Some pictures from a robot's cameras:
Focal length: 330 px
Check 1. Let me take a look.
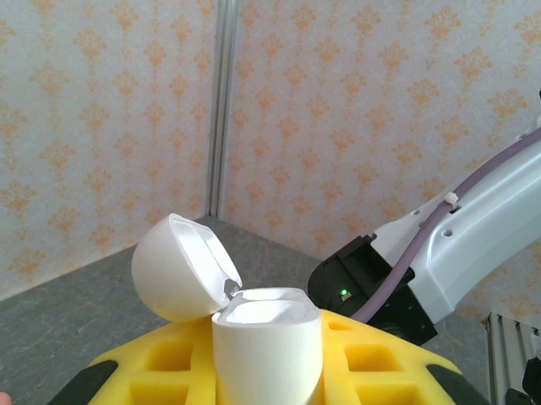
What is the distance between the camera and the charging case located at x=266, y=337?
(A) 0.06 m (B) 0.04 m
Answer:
A
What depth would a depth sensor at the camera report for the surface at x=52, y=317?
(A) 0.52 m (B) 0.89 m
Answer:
A
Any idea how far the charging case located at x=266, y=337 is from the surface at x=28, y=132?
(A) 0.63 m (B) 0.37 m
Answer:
A
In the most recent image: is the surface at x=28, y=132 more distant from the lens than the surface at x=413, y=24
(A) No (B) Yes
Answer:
A
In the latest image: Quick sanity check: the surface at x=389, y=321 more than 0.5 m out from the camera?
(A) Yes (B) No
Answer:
B
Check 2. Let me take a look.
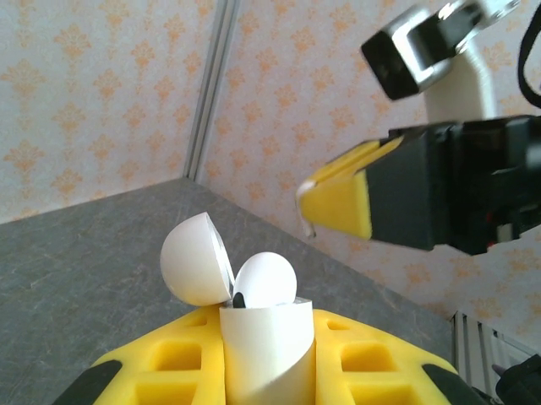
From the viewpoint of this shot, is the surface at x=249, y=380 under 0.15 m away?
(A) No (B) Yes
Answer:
B
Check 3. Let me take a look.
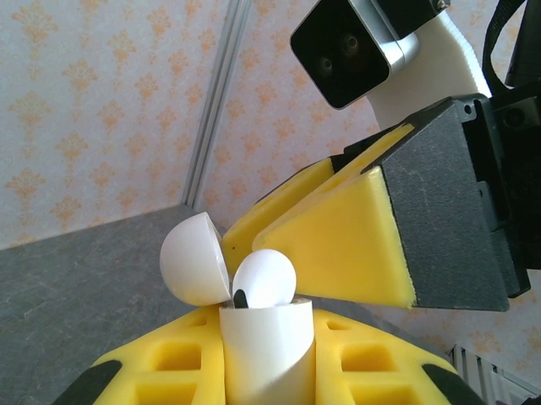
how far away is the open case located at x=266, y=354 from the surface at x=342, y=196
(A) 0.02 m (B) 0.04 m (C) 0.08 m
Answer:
B
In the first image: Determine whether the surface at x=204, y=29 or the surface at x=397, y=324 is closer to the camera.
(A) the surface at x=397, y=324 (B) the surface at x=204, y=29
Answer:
A
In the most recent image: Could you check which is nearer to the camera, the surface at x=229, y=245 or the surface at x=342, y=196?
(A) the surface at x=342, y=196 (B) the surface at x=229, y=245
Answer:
A
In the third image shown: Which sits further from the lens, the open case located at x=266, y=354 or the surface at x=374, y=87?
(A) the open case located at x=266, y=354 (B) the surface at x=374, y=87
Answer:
B
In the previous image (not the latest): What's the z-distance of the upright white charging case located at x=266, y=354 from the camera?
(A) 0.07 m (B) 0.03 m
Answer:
A
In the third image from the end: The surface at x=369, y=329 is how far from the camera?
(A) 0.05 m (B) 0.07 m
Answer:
B
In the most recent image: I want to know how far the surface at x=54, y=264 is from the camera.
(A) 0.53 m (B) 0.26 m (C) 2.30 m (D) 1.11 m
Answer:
A
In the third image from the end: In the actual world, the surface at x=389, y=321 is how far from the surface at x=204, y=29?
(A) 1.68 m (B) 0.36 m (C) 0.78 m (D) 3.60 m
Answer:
C
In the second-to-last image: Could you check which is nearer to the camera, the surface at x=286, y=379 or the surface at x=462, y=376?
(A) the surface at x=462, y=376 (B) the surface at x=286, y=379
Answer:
B
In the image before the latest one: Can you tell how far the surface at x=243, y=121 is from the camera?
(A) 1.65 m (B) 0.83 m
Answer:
B
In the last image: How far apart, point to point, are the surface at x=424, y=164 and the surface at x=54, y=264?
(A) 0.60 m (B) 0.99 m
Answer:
A
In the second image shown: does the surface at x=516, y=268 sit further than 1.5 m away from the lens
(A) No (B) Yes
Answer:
A
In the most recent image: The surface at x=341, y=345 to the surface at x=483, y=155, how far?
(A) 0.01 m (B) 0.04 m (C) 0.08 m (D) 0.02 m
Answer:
C
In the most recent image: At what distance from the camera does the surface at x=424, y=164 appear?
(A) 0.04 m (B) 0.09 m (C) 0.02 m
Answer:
B
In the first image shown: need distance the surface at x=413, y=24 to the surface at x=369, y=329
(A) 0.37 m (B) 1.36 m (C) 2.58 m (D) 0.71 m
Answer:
D
